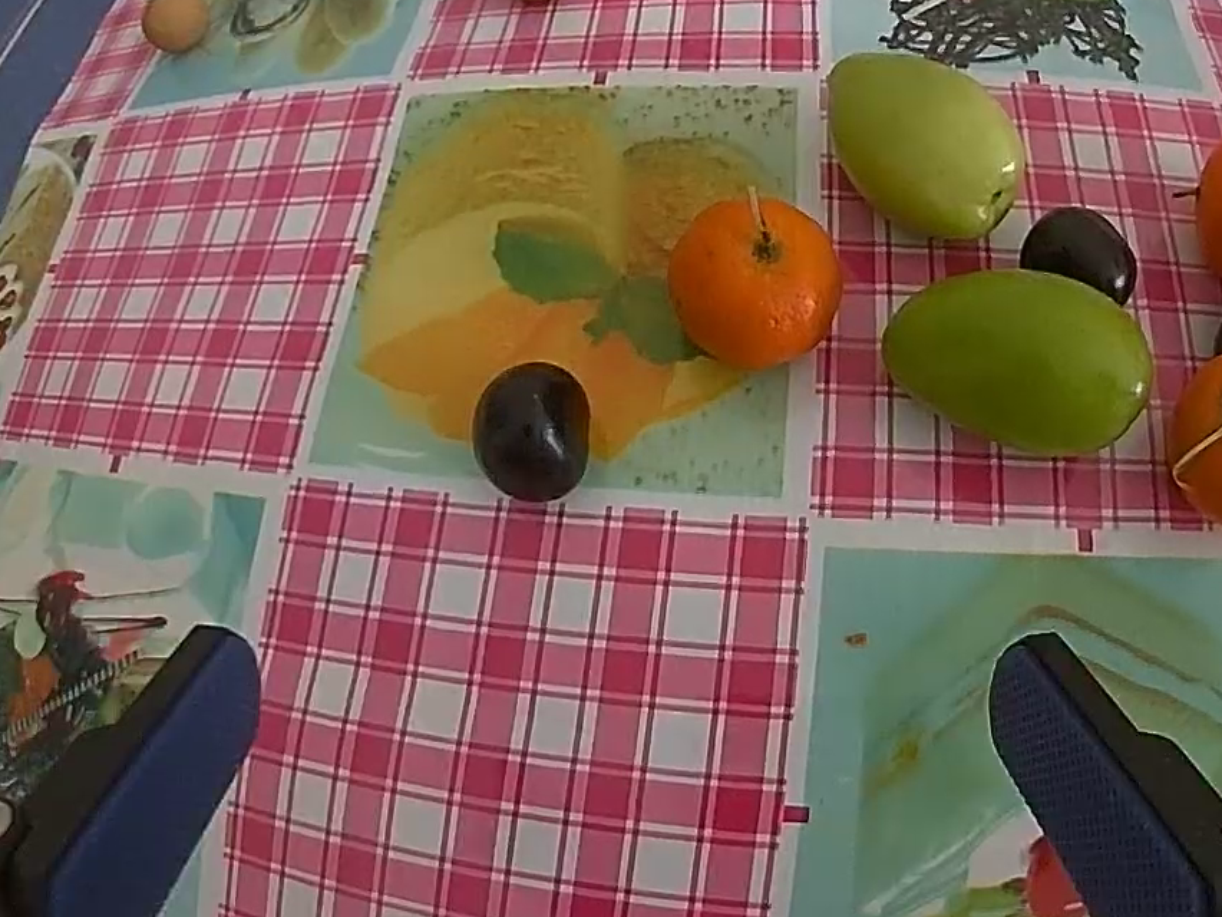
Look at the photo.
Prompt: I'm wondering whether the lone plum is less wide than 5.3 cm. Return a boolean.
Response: True

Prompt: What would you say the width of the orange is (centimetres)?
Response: 3.6

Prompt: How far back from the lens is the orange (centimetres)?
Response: 17.7

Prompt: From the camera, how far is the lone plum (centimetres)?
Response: 17.8

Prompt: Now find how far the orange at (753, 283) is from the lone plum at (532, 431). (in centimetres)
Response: 5.4

